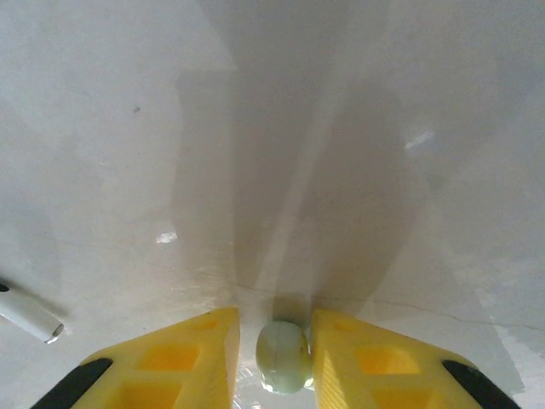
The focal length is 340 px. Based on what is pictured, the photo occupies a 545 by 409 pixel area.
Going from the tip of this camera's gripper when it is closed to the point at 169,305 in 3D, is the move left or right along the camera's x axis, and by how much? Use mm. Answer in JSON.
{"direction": "left", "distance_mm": 29}

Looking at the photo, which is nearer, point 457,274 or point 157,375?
point 157,375

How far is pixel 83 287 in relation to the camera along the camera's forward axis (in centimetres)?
9.0

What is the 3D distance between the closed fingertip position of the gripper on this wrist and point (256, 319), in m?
0.006

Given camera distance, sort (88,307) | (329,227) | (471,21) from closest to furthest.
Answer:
1. (471,21)
2. (329,227)
3. (88,307)

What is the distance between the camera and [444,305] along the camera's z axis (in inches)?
3.43

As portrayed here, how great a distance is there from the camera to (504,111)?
0.192 ft

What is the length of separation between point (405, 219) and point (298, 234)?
0.078 ft

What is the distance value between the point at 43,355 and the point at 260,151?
0.106 metres

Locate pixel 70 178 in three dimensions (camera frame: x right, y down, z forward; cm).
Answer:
(-4.3, -0.6, 7.1)

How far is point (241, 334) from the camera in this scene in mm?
98

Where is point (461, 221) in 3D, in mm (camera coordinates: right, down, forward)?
(41, 4, 72)

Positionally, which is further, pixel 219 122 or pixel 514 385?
pixel 514 385

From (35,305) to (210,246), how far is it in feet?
0.189

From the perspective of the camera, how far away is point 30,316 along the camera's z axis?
9.2 centimetres

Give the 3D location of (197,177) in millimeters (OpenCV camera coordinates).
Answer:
(-15, -6, 69)

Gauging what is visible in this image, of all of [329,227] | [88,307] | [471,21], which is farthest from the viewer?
[88,307]

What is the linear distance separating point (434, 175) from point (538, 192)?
0.022 m

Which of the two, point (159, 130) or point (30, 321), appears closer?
point (159, 130)

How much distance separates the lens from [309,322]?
0.094 metres

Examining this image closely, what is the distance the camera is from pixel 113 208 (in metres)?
0.075

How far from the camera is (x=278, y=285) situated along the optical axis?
0.283 feet

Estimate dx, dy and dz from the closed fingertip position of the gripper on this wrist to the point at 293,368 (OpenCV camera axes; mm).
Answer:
(4, 8, -10)

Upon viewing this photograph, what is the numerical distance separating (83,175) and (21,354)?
82mm

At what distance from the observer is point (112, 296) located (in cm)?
9.2

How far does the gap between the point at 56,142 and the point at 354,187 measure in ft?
0.200

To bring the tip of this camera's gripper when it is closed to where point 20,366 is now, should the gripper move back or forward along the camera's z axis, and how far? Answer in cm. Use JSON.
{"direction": "forward", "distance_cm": 2.2}
